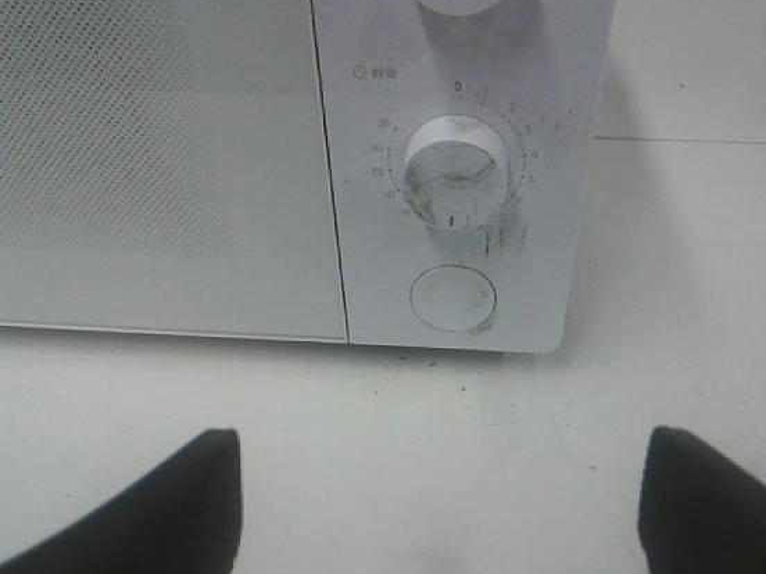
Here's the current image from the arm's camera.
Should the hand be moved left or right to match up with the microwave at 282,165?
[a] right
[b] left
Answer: b
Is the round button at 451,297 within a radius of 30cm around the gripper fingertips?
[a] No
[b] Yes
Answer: b
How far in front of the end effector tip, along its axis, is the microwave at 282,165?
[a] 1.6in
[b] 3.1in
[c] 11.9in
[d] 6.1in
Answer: d
